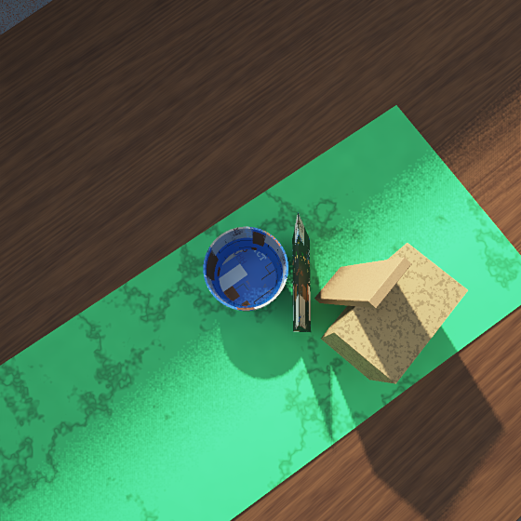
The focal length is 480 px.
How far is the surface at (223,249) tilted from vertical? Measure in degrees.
12 degrees
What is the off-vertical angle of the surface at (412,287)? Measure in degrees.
90 degrees
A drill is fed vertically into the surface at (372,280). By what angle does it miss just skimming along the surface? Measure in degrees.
13 degrees
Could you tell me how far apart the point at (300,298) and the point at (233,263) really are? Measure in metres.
0.124 metres
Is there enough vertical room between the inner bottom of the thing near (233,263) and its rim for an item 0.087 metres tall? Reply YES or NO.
NO
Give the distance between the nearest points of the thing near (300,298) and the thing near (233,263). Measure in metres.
0.008 metres
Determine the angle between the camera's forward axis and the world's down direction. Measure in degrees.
12 degrees
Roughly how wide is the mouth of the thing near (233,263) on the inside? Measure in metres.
0.085 metres
